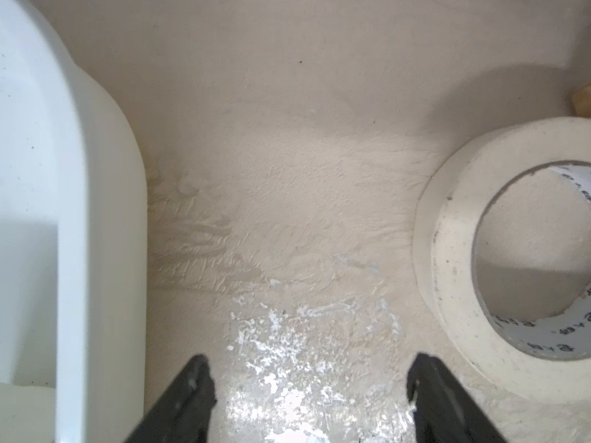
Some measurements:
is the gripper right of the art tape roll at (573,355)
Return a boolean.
false
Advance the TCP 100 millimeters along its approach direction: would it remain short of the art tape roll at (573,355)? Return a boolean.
false
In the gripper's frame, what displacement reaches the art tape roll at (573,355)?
right 112 millimeters, then down 55 millimeters, then forward 52 millimeters
